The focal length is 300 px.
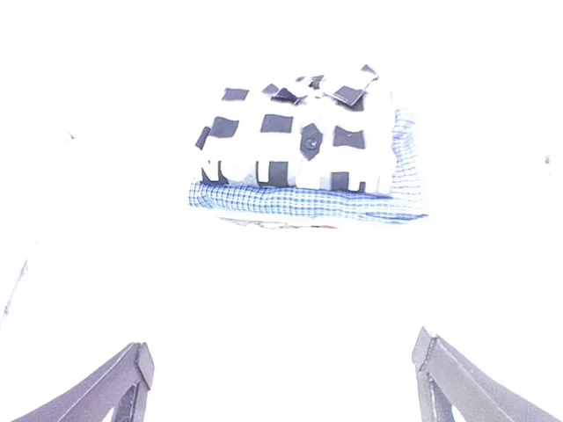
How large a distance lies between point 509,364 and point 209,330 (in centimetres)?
35.8

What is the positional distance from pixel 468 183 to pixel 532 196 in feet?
0.387

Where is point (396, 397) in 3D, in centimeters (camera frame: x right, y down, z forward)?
(12.6, 19.6, 25.4)

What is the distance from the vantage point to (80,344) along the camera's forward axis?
350mm

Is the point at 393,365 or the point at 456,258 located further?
the point at 456,258

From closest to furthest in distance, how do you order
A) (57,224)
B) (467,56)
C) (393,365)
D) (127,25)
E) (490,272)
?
1. (393,365)
2. (490,272)
3. (467,56)
4. (127,25)
5. (57,224)

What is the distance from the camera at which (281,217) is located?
360 millimetres

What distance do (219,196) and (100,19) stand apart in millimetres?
438

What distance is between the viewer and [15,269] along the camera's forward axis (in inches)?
16.65

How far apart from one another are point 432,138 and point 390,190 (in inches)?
8.62

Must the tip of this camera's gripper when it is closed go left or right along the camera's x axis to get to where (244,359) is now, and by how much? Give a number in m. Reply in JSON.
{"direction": "left", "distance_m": 0.035}

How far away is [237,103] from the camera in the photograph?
1.299 feet

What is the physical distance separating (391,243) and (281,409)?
235 mm

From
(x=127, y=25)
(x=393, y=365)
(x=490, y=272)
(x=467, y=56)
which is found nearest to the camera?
(x=393, y=365)

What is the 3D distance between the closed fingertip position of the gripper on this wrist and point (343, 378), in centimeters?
23.6

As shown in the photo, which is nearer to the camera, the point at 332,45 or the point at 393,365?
the point at 393,365

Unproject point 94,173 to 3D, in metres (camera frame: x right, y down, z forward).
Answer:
(-0.393, -0.077, 0.581)

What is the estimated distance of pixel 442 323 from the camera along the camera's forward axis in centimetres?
28.9

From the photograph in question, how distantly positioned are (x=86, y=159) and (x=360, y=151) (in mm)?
630

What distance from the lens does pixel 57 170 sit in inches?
24.99

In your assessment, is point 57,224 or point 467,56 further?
point 57,224

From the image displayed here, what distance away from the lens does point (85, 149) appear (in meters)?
0.658

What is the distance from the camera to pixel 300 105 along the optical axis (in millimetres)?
372

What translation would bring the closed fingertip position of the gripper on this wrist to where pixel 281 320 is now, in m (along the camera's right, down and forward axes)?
(0.008, 0.077, 0.239)

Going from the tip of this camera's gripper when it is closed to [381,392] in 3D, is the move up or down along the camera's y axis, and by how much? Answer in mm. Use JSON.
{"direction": "down", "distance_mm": 139}

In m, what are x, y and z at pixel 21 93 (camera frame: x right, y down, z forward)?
(-0.686, -0.312, 0.581)

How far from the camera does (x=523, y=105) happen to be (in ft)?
1.188
